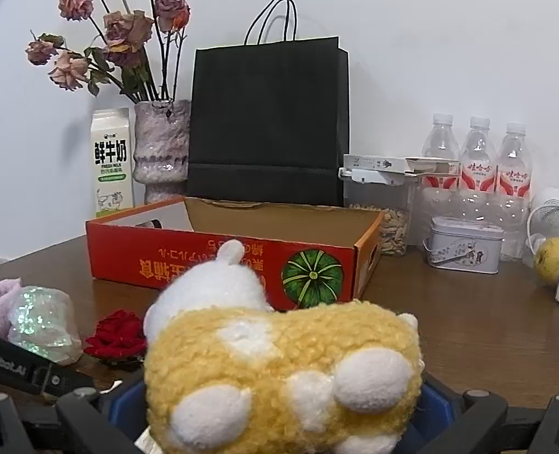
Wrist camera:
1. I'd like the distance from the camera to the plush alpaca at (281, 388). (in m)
0.106 m
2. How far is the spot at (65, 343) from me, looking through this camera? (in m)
0.263 m
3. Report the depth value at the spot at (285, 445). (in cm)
10.1 cm
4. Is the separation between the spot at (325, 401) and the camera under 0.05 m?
no
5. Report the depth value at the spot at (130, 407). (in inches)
3.9 in
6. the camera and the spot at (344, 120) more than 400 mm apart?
yes
